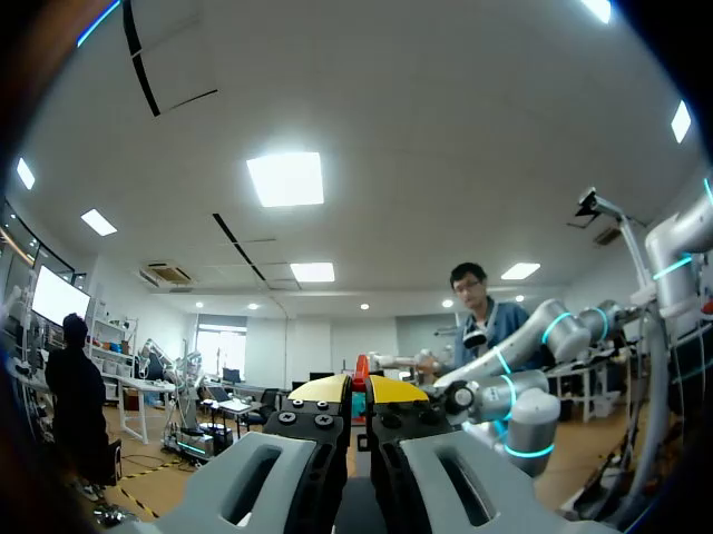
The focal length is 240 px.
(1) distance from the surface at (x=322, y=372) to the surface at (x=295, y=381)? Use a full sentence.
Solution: The direct distance between the surface at (x=322, y=372) and the surface at (x=295, y=381) works out to 63 centimeters.
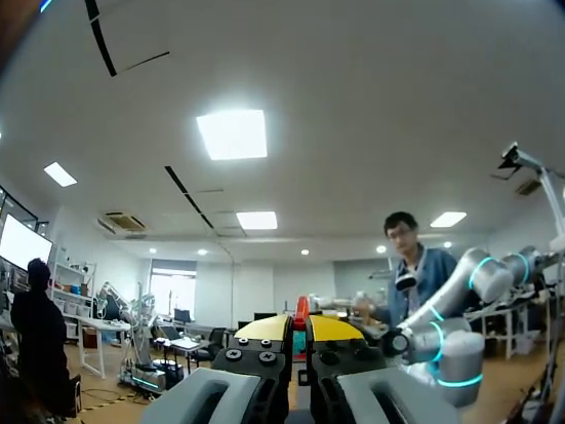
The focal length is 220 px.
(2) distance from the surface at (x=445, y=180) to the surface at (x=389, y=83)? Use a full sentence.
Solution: The direct distance between the surface at (x=445, y=180) and the surface at (x=389, y=83) works out to 190 centimeters.
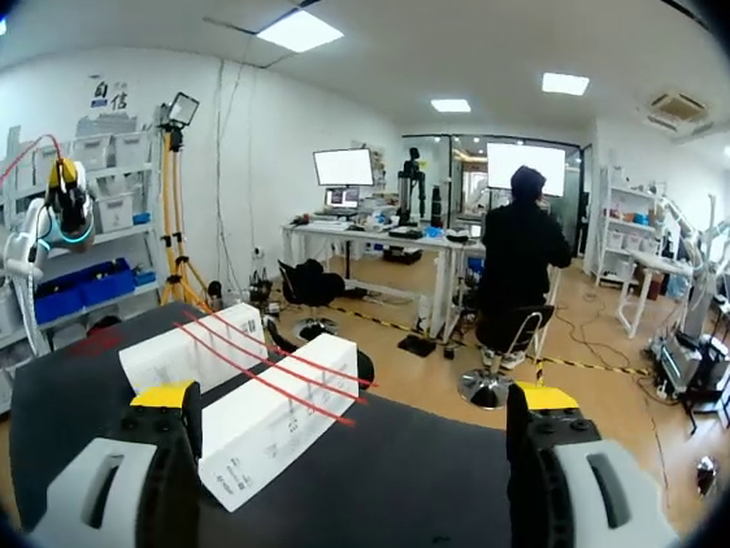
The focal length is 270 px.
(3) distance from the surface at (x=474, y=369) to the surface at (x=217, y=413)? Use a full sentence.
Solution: The direct distance between the surface at (x=474, y=369) and the surface at (x=217, y=413) works out to 171 centimeters.
